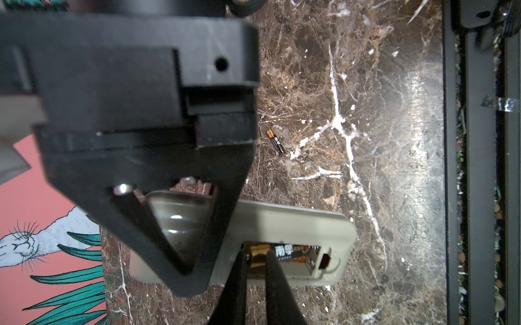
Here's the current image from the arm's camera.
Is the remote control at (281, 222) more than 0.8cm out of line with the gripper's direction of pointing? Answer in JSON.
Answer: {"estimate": true}
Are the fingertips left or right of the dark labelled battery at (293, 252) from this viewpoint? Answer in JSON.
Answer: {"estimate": "left"}
